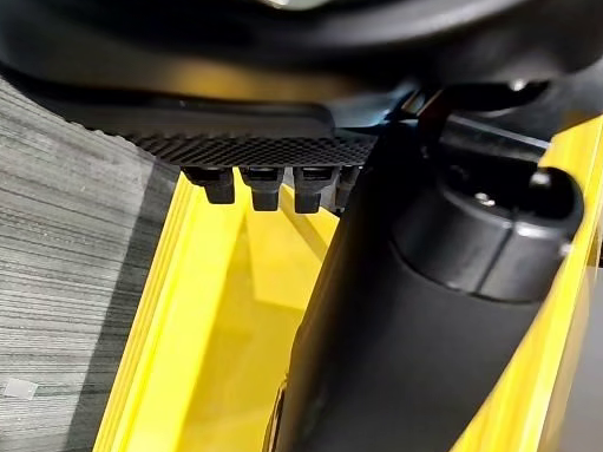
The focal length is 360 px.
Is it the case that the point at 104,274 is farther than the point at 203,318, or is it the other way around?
the point at 104,274

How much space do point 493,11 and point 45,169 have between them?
0.56m

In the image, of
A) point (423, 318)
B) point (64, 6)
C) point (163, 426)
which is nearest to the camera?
point (64, 6)

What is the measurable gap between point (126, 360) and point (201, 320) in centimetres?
10.2

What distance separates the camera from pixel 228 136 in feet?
0.24

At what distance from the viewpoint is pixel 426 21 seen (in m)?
0.04

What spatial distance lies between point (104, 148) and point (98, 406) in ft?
1.32

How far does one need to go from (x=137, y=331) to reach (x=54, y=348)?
0.522ft

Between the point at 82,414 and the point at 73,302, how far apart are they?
0.598ft

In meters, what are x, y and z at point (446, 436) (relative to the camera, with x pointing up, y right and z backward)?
(-0.043, 0.030, -0.073)

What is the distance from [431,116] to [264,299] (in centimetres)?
50.1

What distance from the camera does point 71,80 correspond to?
0.159 feet

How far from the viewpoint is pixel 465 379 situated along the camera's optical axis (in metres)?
0.07

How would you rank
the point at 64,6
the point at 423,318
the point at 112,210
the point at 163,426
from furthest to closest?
the point at 112,210, the point at 163,426, the point at 423,318, the point at 64,6

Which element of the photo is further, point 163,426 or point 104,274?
point 104,274

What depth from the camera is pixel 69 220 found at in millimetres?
492

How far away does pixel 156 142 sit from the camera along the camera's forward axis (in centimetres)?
8.0

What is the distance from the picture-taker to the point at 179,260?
0.45m

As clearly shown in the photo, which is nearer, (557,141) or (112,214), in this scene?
(557,141)

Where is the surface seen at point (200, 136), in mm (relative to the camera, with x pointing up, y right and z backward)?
(18, -21, -74)

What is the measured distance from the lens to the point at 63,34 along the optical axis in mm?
43

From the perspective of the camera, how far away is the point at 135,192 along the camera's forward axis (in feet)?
1.81

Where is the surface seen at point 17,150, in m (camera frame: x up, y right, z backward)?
(0.095, -0.358, -0.443)
